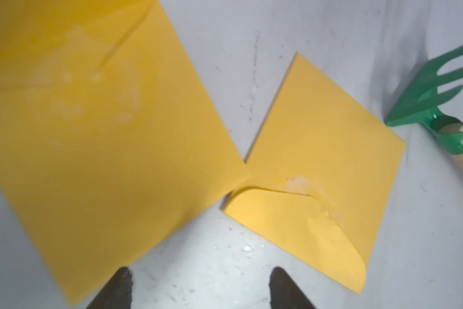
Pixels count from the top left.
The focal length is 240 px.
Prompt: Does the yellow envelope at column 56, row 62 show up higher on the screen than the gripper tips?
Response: Yes.

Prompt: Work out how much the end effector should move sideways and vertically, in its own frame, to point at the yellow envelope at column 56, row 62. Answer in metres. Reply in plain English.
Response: The alignment correction needed for the yellow envelope at column 56, row 62 in the end effector's frame is 0.073 metres to the left and 0.068 metres up.

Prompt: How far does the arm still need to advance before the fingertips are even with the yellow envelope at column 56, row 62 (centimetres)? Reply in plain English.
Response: The along-axis distance from the fingertips to the yellow envelope at column 56, row 62 works out to 6.1 centimetres.

